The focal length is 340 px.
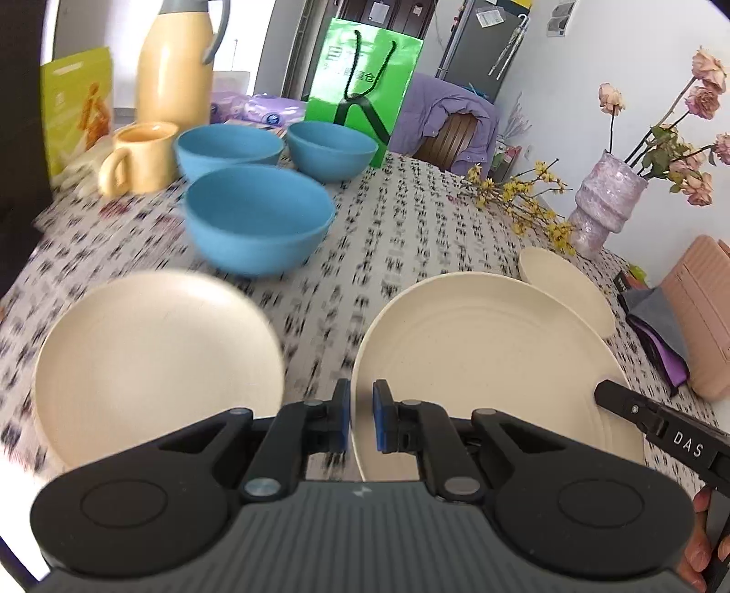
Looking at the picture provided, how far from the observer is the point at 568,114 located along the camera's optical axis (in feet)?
4.454

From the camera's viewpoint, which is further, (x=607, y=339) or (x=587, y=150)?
(x=587, y=150)

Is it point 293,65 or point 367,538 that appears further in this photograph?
point 293,65

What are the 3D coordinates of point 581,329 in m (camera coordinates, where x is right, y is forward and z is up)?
(0.155, 0.208, -0.018)

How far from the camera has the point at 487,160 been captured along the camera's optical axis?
1186 millimetres

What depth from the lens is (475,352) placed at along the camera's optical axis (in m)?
0.211

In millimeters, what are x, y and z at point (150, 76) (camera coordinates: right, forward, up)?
(-336, 369, 360)

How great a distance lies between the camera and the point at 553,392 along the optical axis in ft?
0.674

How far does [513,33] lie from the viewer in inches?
80.47

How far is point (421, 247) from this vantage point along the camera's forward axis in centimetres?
45.6

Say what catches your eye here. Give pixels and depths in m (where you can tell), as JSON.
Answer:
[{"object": "yellow thermos", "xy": [176, 69], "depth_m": 0.373}, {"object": "pink box", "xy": [703, 310]}, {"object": "yellow mug", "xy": [137, 158], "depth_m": 0.336}, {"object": "green bag", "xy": [361, 78], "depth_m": 0.518}]

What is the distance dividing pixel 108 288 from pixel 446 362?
0.271m

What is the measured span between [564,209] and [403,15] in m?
3.953

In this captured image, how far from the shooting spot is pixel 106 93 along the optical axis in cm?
37.4

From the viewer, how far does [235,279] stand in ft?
1.041

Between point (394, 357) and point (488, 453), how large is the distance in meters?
0.108

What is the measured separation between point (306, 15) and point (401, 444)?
4.006 m

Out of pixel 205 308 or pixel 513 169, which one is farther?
pixel 513 169
